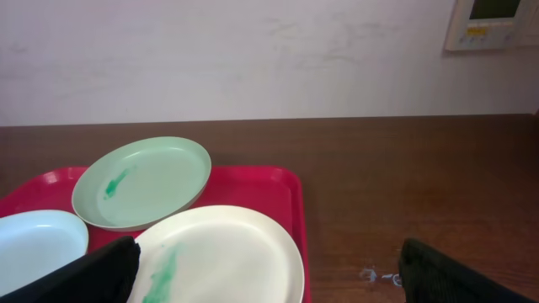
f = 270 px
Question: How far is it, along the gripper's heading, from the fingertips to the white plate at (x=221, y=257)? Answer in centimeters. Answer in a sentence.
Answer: The along-axis distance from the fingertips to the white plate at (x=221, y=257) works out to 14.3 cm.

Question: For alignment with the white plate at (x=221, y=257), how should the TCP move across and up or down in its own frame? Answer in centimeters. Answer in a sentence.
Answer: In the gripper's own frame, pointing the fingers straight at the white plate at (x=221, y=257) calls for a shift of 4.9 cm left and 15.2 cm down.

